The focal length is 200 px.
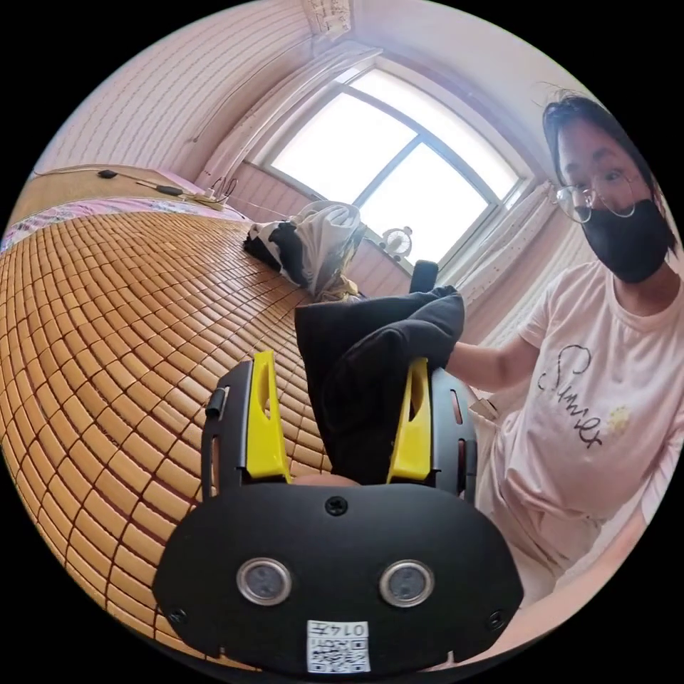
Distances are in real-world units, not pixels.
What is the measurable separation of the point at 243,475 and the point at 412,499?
0.056 meters

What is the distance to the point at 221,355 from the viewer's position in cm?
25.0

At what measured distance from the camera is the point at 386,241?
4.974 feet

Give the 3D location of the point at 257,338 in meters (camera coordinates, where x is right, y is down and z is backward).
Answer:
(-0.151, -0.019, -0.329)

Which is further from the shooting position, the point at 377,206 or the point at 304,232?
the point at 377,206

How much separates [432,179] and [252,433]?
7.228 feet

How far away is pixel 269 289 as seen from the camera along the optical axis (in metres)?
0.501

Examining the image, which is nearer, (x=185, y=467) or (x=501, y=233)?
(x=185, y=467)

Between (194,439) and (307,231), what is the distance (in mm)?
565

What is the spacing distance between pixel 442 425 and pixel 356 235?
2.286 feet

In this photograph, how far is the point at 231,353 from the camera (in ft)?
0.866

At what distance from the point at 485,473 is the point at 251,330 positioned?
0.499 m

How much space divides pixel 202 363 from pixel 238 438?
0.209 meters

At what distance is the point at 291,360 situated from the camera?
0.345 meters

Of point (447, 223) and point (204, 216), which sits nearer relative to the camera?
point (204, 216)

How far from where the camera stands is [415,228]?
5.082 ft

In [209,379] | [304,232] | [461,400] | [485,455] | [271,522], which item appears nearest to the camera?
[271,522]

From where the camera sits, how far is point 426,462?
0.203 ft

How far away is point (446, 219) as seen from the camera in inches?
58.63

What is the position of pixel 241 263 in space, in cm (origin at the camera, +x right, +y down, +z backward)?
(-29.9, -24.7, -50.9)

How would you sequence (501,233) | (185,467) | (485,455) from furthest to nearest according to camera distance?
(501,233), (485,455), (185,467)

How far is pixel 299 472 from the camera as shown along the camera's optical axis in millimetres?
199

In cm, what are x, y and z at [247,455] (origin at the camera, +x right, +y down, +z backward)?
(-3.5, 3.9, -6.2)
